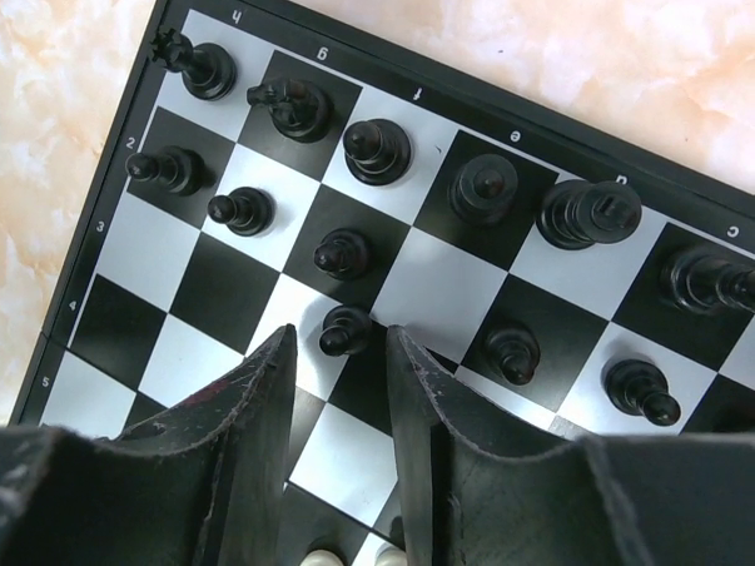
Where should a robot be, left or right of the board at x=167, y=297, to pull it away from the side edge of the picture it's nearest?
right
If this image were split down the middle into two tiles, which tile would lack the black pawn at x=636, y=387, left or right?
left
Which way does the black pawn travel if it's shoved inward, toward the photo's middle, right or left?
left
